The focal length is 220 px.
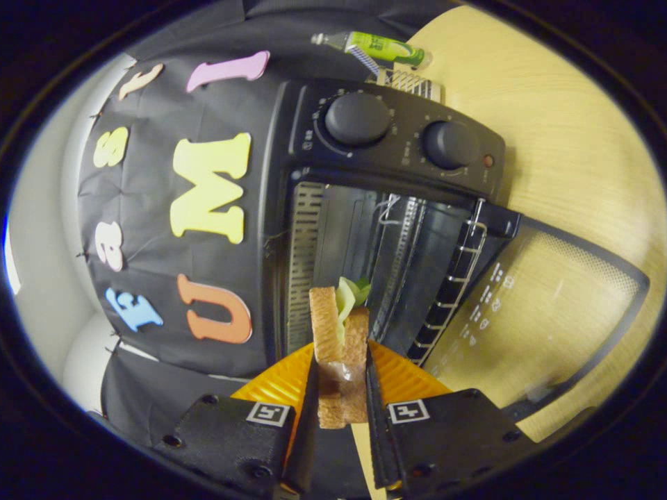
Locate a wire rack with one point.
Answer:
[457,285]

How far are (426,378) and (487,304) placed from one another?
0.12 meters

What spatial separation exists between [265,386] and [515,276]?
190 millimetres

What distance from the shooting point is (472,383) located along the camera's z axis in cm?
13.9

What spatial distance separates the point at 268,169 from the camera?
0.341 feet

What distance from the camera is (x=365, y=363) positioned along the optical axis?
0.335ft

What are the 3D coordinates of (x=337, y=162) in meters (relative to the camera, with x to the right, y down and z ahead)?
(0.002, -0.051, 0.105)

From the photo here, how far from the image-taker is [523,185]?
4.77 inches

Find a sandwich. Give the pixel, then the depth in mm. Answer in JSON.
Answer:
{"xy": [341, 354], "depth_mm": 105}

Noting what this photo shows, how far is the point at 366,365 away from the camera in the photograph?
10.1cm

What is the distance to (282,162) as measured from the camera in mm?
102

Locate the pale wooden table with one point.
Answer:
[572, 139]

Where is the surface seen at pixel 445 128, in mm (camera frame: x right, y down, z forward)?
(63, -81, 97)

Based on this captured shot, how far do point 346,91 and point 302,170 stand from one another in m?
0.06

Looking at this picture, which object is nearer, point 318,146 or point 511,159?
point 318,146

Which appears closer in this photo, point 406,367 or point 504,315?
point 406,367

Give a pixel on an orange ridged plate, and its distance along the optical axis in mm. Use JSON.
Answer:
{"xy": [405, 378], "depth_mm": 84}

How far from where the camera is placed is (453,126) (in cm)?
9.6

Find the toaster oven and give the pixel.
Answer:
(377, 208)

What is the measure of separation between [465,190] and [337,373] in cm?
14.9

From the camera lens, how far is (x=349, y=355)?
0.342 ft

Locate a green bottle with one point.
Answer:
(388, 48)
